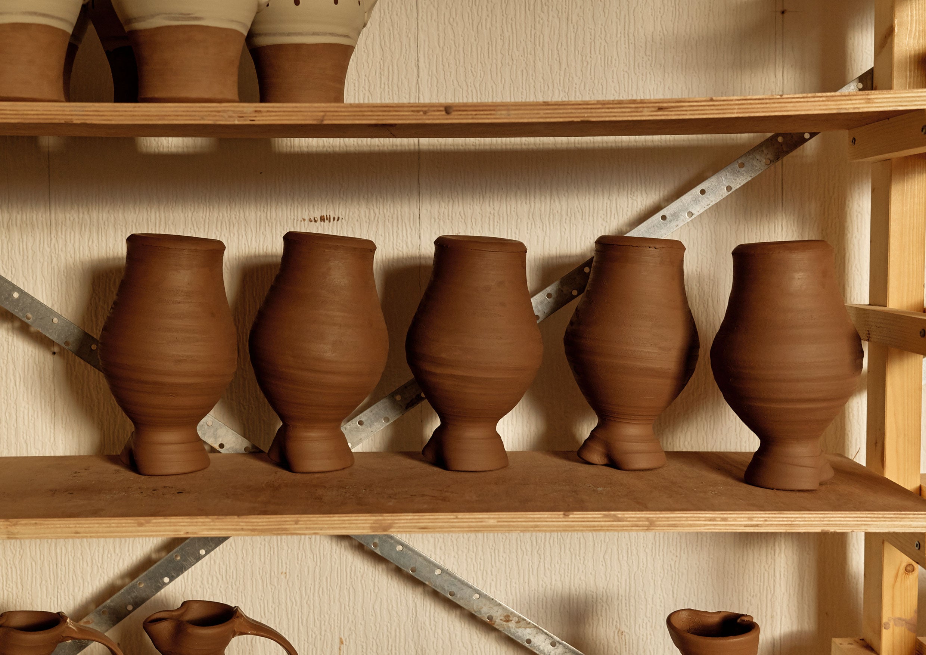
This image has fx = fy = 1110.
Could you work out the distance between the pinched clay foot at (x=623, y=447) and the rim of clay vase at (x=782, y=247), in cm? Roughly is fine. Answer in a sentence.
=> It's about 25 cm.
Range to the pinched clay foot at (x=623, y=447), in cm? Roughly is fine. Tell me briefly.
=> Close to 113 cm.
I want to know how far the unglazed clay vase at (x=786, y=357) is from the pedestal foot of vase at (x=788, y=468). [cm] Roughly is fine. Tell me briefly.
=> About 11 cm, straight-line.
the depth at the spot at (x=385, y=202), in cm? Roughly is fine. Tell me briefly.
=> Looks like 126 cm.
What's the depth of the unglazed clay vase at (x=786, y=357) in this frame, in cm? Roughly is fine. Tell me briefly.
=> Somewhere near 105 cm.
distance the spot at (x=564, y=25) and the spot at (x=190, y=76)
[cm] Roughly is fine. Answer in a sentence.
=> The distance is about 43 cm.
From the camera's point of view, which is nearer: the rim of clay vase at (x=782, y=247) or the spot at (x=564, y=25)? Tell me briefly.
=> the rim of clay vase at (x=782, y=247)
